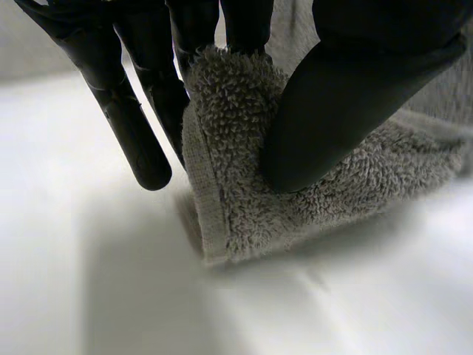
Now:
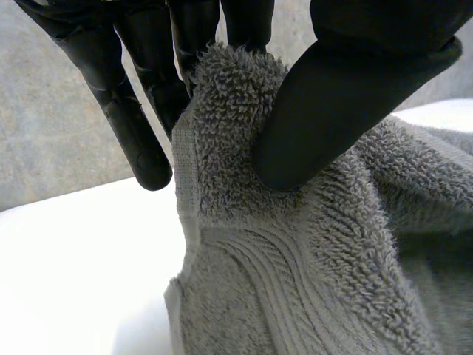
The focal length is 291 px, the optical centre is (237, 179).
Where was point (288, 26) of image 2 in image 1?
out of view
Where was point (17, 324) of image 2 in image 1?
out of view
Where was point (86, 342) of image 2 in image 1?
out of view
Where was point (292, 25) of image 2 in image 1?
out of view
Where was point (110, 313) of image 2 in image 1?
out of view
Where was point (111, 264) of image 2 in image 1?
out of view
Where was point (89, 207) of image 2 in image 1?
out of view
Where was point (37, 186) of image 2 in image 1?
out of view
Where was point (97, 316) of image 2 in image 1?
out of view
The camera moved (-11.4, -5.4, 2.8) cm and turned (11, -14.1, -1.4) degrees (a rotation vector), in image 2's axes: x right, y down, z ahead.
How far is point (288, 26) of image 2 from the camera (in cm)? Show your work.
In image 1: out of view, so can't triangulate
Estimated depth ~ 65.2 cm
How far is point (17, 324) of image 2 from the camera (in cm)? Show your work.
In image 1: out of view, so can't triangulate
Estimated depth ~ 25.9 cm
